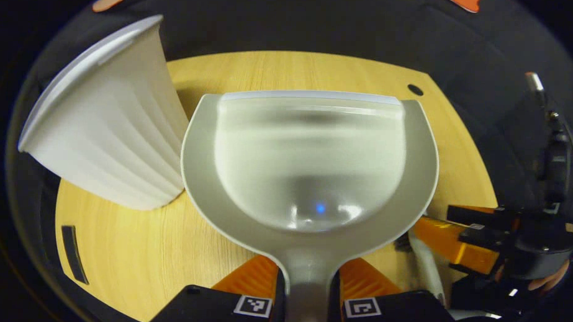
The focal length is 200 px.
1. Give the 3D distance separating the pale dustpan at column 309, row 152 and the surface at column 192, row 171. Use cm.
approximately 9.5 centimetres
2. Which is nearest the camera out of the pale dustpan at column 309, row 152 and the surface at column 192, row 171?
the surface at column 192, row 171
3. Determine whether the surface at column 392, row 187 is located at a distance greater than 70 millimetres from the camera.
yes
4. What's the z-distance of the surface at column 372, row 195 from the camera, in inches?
approximately 5.8 inches
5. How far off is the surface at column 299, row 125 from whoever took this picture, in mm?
approximately 165 millimetres
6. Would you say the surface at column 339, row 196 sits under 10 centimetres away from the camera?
no
